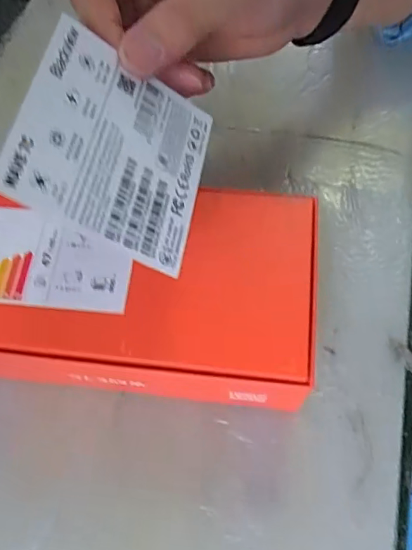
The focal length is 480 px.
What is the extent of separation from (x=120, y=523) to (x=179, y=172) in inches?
6.47

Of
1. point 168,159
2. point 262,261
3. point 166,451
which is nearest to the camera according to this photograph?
point 168,159

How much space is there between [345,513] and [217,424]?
0.231 ft

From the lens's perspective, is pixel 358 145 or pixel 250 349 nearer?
pixel 250 349

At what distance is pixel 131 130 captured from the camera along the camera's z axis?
0.183 metres

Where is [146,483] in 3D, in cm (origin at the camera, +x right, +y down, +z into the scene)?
(-2.9, 10.1, 23.0)

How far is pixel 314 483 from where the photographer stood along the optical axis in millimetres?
228

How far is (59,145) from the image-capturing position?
0.163 meters

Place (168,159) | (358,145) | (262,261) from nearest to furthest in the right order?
(168,159) < (262,261) < (358,145)

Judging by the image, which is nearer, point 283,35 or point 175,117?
point 175,117

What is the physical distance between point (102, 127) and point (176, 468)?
16.0 cm

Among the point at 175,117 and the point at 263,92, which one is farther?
the point at 263,92

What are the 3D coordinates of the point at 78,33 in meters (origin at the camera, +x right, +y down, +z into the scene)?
(-0.047, -0.089, 0.178)

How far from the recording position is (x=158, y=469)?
0.762 feet

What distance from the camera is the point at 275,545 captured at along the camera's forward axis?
21.8 centimetres

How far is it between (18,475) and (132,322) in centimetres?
10.4

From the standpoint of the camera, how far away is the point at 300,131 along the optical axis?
1.040 ft

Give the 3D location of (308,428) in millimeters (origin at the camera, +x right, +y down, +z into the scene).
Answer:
(51, 76, 239)

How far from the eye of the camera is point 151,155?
18.6cm

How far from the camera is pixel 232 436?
9.39 inches

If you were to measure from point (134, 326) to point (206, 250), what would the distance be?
47 millimetres

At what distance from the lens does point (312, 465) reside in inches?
9.11
